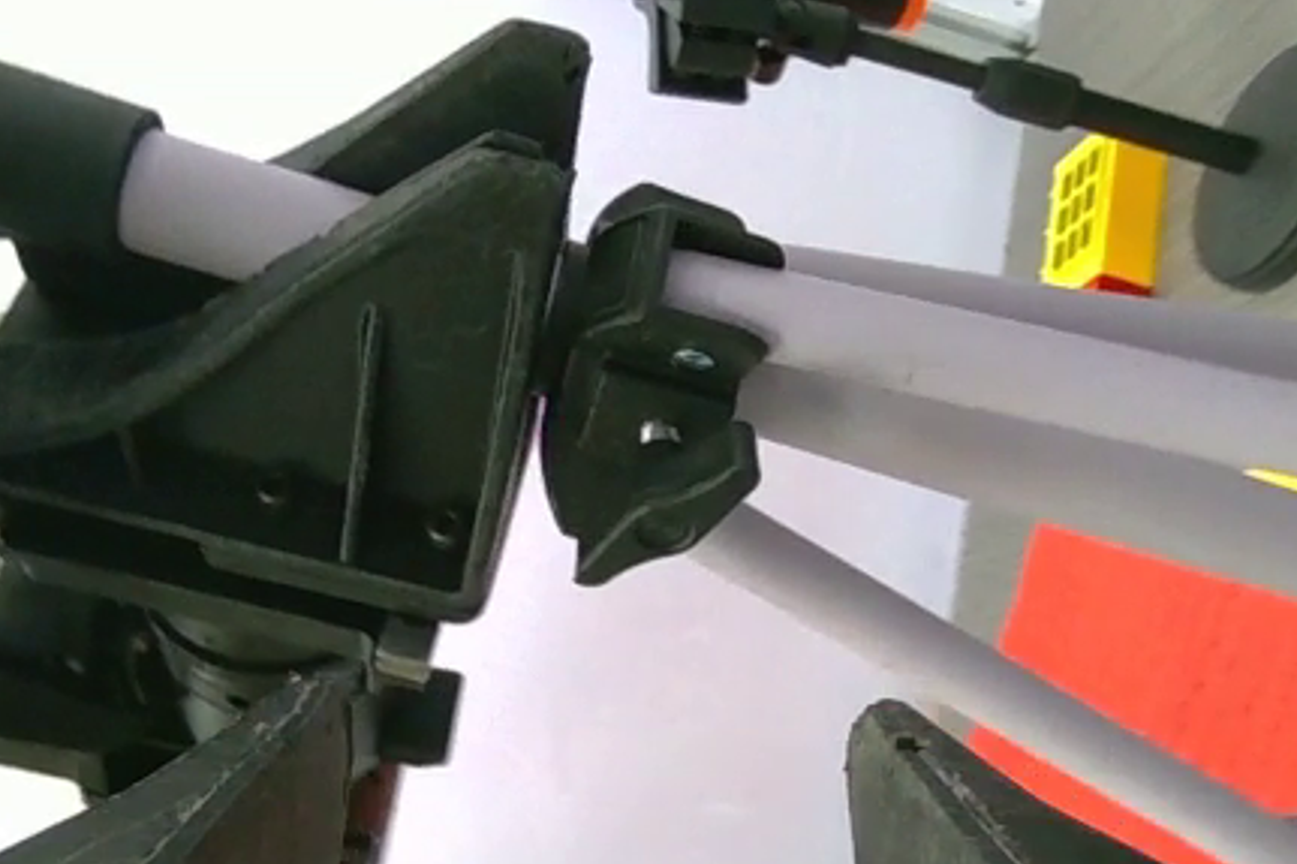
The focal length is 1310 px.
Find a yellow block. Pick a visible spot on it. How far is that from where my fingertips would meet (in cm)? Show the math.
Where the fingertips would meet: pixel (593, 735), depth ~ 14.9 cm
Yellow block: pixel (1105, 191), depth ~ 68.8 cm
Ahead = object depth - fingertip depth = 68.8 - 14.9 = 53.9 cm
Right of the fingertips ~ 26.0 cm
Down from the fingertips ~ -22.7 cm
Distance = sqrt(ahead**2 + right**2 + down**2) = sqrt(53.9**2 + 26.0**2 + (-22.7)**2) = 64.0 cm
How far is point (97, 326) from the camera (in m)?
0.234
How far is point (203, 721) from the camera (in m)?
0.304
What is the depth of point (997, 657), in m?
0.232
